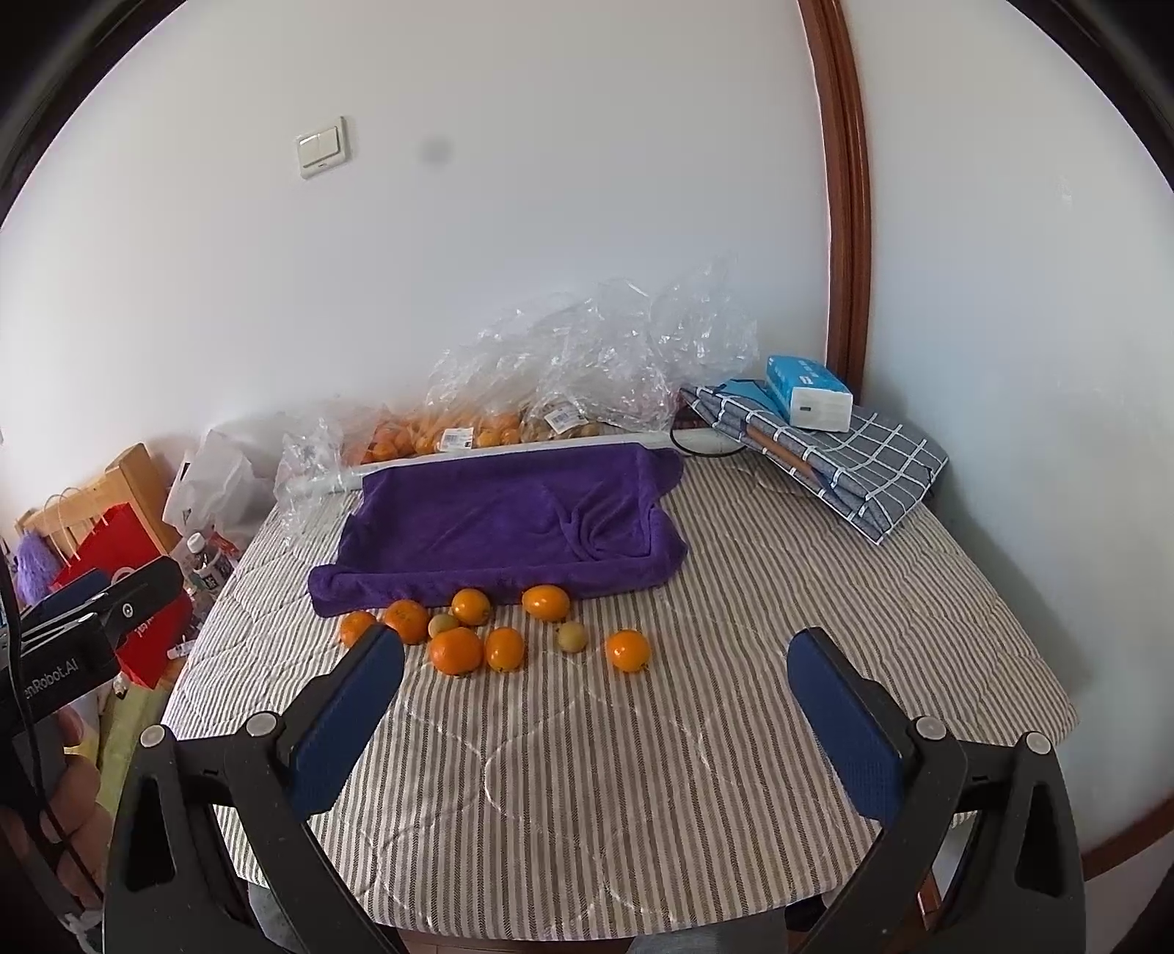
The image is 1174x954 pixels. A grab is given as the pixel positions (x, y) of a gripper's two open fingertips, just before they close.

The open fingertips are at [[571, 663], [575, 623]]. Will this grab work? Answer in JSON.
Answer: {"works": true}

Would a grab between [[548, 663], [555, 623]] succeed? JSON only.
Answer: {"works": false, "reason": "slips"}

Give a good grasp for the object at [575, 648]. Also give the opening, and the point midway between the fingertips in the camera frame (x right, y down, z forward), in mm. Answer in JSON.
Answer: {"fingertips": [[547, 648], [599, 636]], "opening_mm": 44, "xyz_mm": [-18, 117, 356]}

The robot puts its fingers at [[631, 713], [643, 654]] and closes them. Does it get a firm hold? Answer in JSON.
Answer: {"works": false, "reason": "finger_hits_object"}

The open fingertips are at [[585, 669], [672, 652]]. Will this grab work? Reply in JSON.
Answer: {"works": true}

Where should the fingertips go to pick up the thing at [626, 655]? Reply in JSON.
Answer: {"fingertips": [[594, 660], [663, 654]]}

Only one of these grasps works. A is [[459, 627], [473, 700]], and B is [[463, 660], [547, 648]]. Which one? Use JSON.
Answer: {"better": "A", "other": "finger_hits_object"}

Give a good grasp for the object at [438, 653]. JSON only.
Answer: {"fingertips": [[432, 680], [528, 633]]}

